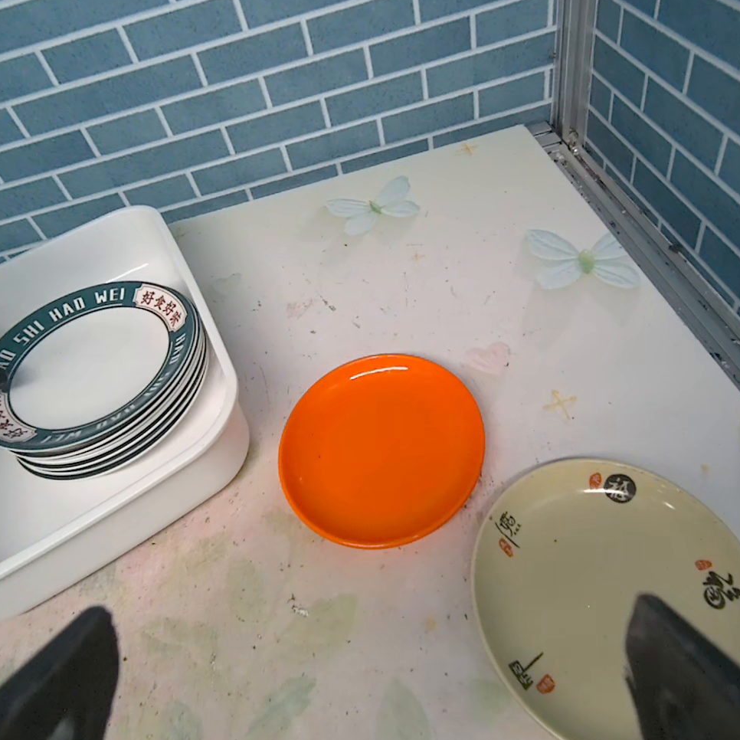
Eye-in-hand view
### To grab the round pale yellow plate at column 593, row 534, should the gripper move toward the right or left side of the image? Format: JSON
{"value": "right"}

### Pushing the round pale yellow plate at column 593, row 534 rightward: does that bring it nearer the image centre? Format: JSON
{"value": "no"}

